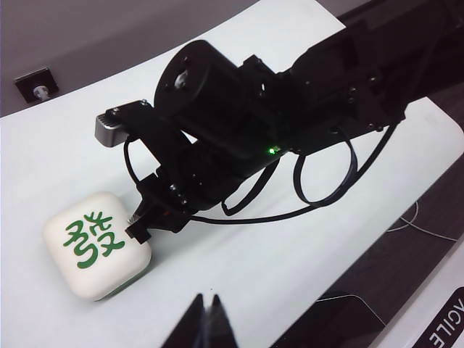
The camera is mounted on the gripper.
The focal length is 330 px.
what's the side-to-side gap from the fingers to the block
13.7 centimetres left.
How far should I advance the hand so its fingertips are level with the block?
About 20.0 centimetres.
